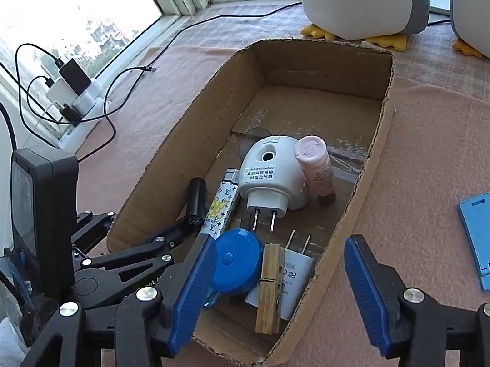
What's the actual width across the pink bottle seen at x=312, y=154 (cm)? Round it. Say it as you would aloud. two centimetres
